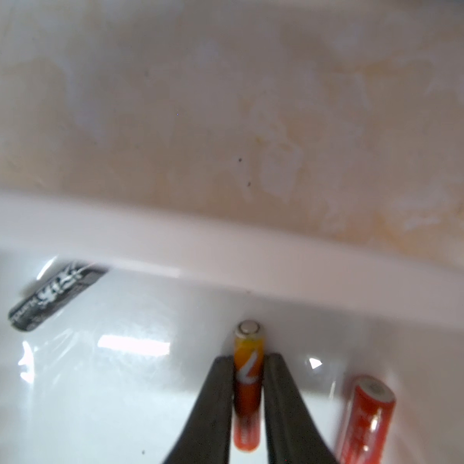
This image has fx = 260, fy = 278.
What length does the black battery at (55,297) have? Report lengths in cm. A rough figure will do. 3
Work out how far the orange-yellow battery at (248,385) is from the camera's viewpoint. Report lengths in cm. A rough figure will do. 8
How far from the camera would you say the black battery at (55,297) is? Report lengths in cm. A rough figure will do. 9
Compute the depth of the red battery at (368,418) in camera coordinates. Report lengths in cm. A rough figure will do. 9
